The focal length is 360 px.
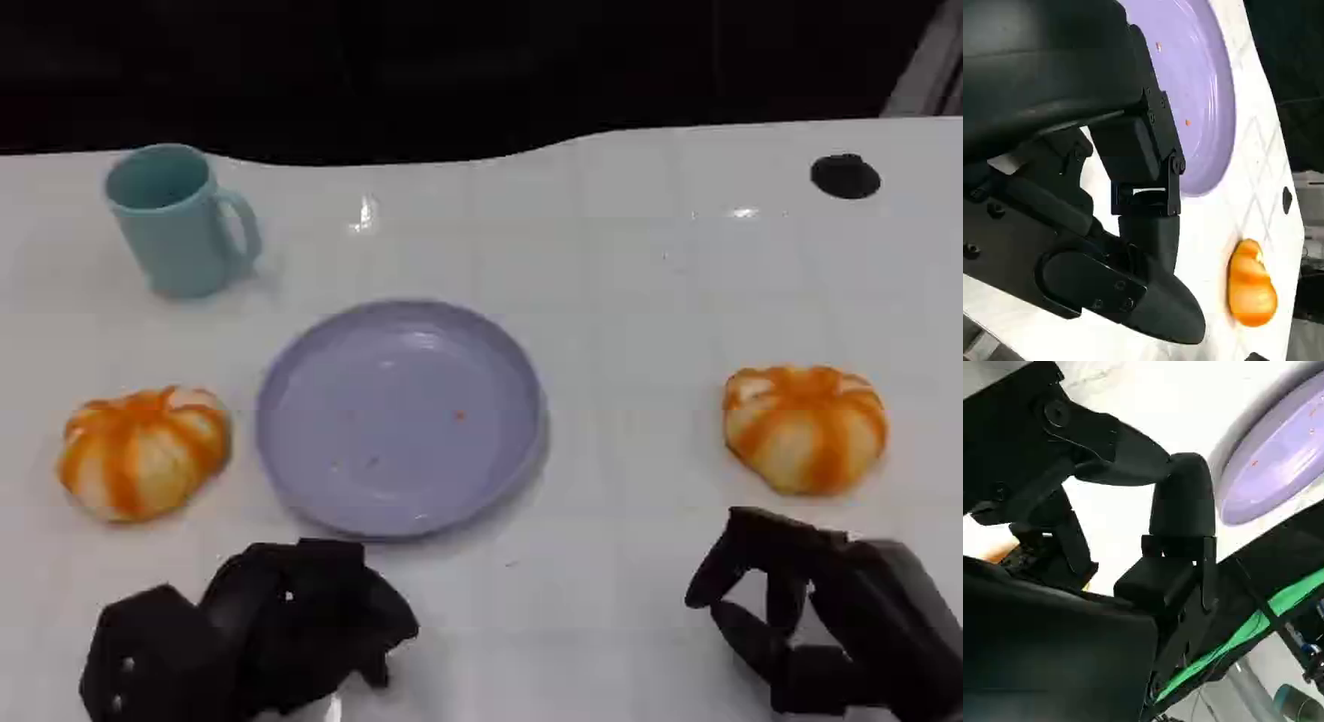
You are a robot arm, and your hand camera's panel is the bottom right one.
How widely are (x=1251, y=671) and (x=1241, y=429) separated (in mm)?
1590

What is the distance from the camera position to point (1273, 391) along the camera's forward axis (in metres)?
0.25

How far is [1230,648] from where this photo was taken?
0.96 metres

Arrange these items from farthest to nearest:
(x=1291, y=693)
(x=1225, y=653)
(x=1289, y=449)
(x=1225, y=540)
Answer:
(x=1291, y=693) > (x=1225, y=653) > (x=1225, y=540) > (x=1289, y=449)

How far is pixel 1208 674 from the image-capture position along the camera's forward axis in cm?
101.7

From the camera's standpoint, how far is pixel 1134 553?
0.34m

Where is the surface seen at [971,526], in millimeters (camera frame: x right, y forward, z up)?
(-92, 196, 8)

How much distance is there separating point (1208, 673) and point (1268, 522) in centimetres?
61.4

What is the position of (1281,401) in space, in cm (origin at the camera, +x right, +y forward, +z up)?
(10.1, 25.0, 10.3)

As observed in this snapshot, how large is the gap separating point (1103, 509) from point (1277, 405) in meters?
0.15

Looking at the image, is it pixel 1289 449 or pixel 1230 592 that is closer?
pixel 1289 449

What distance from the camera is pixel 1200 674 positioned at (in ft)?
3.30

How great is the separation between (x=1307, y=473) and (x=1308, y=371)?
0.563ft

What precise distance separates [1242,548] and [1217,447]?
2.329ft

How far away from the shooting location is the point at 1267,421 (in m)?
0.25

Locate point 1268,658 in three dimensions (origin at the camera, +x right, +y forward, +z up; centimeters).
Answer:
(59.4, 166.4, -55.6)

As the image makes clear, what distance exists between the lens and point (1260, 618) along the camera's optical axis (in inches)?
36.81

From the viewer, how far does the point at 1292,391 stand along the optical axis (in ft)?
0.82

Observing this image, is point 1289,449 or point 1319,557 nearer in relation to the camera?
point 1289,449

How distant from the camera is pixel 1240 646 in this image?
1.00m

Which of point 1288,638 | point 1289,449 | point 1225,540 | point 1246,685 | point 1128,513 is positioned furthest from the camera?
point 1246,685

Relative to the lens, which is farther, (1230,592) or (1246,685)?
(1246,685)

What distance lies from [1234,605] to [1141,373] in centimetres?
83.0
